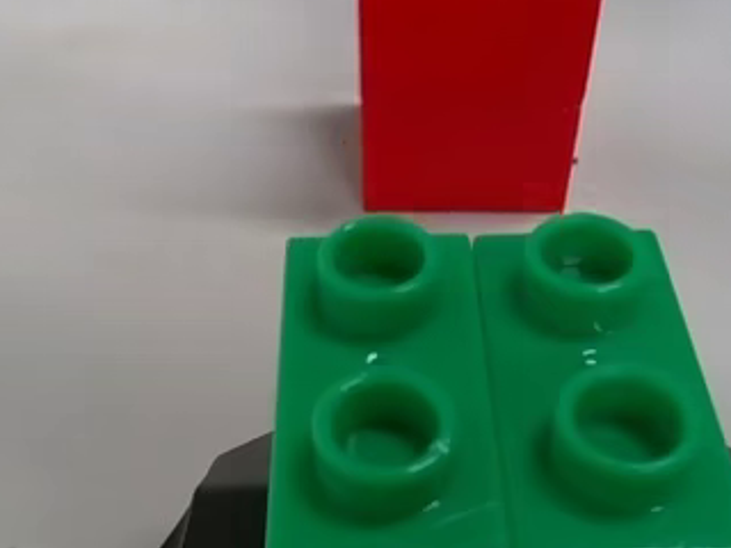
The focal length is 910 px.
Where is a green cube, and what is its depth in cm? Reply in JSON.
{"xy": [633, 533], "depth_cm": 6.2}
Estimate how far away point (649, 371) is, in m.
0.067
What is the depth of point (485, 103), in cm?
12.4
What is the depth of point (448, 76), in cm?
12.1
